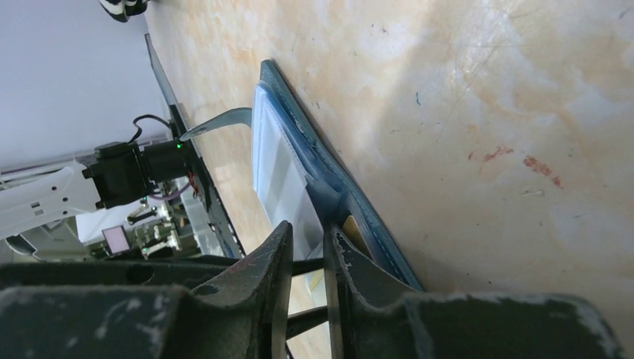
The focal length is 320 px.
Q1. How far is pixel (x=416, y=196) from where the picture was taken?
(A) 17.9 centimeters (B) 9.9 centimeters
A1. (B) 9.9 centimeters

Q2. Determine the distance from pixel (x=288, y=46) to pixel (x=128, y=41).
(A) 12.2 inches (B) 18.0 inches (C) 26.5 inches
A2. (C) 26.5 inches

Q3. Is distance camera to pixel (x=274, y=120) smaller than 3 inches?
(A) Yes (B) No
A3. (B) No

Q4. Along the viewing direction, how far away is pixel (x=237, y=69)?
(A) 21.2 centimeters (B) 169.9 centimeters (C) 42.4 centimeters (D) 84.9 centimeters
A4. (A) 21.2 centimeters

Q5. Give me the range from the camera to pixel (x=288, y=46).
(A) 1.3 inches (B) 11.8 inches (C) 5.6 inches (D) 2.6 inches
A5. (C) 5.6 inches

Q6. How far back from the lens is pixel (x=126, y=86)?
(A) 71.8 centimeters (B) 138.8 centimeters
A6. (A) 71.8 centimeters

